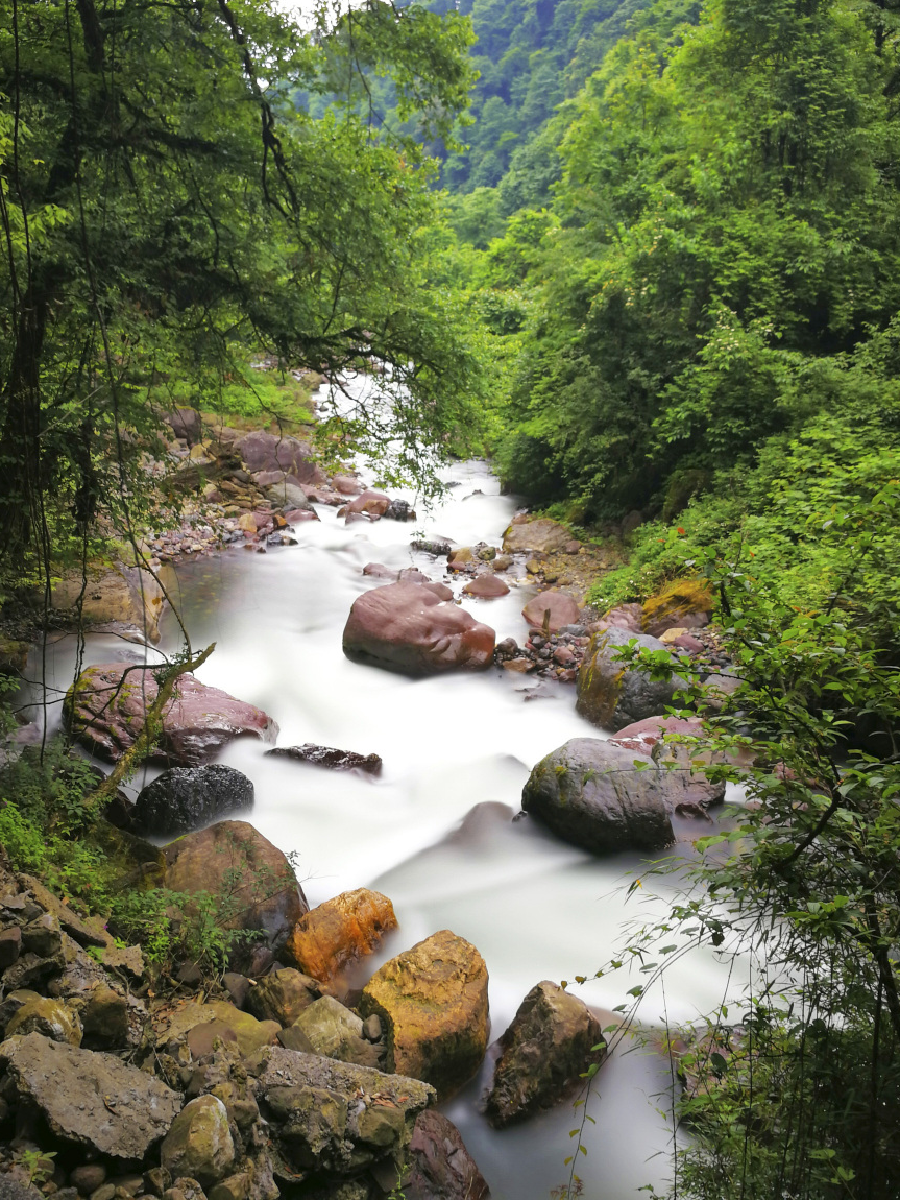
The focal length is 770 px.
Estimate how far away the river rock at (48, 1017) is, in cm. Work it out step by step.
Edges: (6, 1025), (82, 1035)
Real size ≈ 32.1 cm
Size in pixels = √((82 − 6)² + (1035 − 1025)²) = 77 px
Distance from the camera = focal length × real size ÷ size in pixels = 770 × 32.1 ÷ 77 = 321.0 cm
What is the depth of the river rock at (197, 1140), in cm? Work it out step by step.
Edges: (208, 1094), (208, 1186)
Real size ≈ 35.0 cm
Size in pixels = 1186 − 1094 = 92 px
Distance from the camera = focal length × real size ÷ size in pixels = 770 × 35.0 ÷ 92 = 292.9 cm
